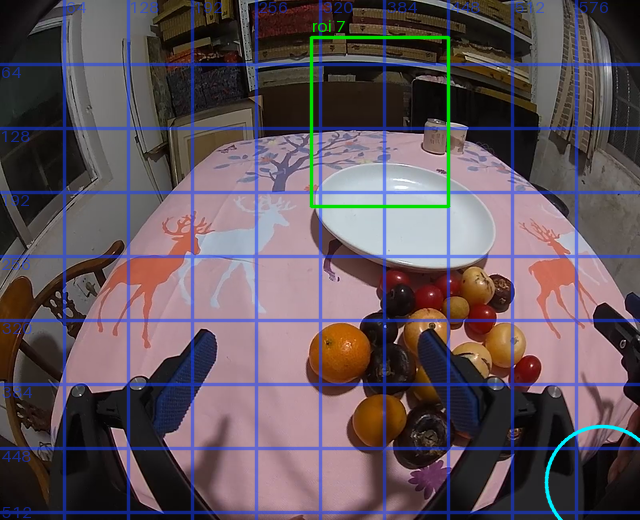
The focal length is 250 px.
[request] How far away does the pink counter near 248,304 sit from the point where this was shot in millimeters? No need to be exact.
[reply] The camera sees the pink counter near 248,304 at a depth of 243 mm.
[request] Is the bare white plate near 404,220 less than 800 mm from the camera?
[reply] yes
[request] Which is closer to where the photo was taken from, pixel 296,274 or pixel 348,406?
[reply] Pixel 296,274 and pixel 348,406 differ in depth, and the closer of them is pixel 348,406.
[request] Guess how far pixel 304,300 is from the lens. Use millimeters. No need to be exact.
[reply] Pixel 304,300 lies at roughly 247 mm from the camera.
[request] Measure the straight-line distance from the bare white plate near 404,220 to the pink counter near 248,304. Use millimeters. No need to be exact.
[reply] The actual distance between the bare white plate near 404,220 and the pink counter near 248,304 is close to 235 mm.
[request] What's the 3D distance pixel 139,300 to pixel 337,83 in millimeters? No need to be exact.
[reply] The Euclidean distance from pixel 139,300 to pixel 337,83 measures 1417 mm.
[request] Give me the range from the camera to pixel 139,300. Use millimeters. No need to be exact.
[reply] From the look of it, pixel 139,300 is 239 mm from the camera.
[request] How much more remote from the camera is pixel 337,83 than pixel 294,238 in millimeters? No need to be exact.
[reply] How much farther pixel 337,83 is than pixel 294,238 from the camera: 795 mm.
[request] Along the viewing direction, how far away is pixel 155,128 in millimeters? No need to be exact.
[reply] The camera sees pixel 155,128 at a depth of 1168 mm.
